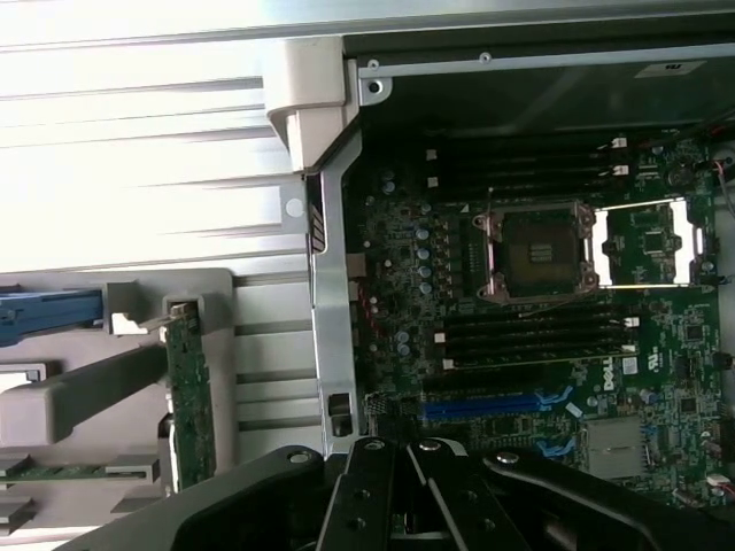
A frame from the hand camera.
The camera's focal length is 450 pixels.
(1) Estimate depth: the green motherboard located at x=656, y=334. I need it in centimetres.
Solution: 35.6 centimetres
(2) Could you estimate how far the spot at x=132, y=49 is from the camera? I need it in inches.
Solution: 14.3 inches
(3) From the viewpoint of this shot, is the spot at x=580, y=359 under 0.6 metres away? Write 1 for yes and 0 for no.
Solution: 1
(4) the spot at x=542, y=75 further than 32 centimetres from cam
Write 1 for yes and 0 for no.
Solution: 0
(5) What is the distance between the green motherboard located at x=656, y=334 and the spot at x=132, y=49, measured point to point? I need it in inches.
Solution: 18.9 inches
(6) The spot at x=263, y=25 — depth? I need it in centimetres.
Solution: 36.4 centimetres
